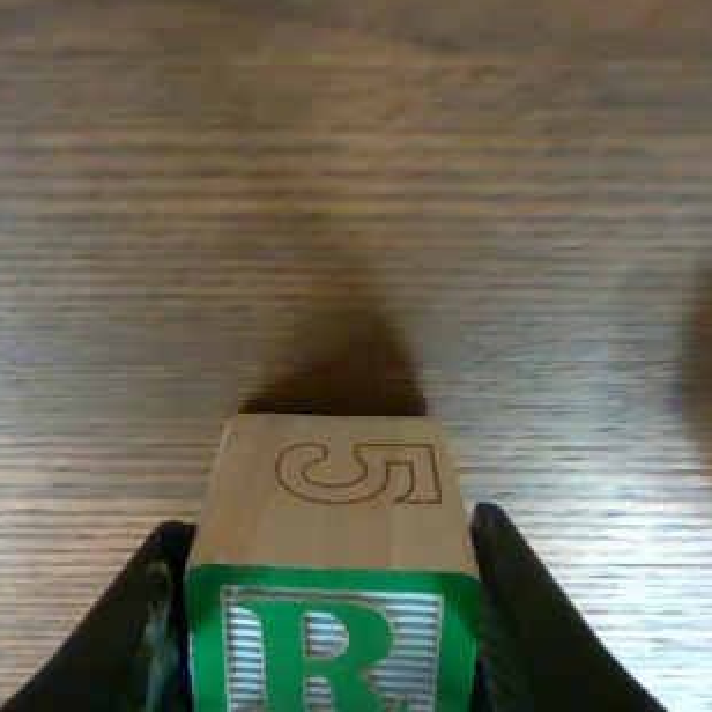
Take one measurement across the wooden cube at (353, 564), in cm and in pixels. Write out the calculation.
Physical span ≈ 2.9 cm
Edges: (188, 564), (475, 564)
Apparent span = 475 − 188 = 287 px
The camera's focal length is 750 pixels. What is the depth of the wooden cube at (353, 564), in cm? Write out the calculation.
Depth = focal length × physical span / apparent span = 750 × 2.9 / 287 = 7.6 cm
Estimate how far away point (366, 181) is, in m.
0.095
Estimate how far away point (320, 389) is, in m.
0.105
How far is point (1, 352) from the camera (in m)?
0.103
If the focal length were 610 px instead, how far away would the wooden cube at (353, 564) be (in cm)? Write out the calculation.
Depth = focal length × physical span / apparent span = 610 × 2.9 / 287 = 6.2 cm
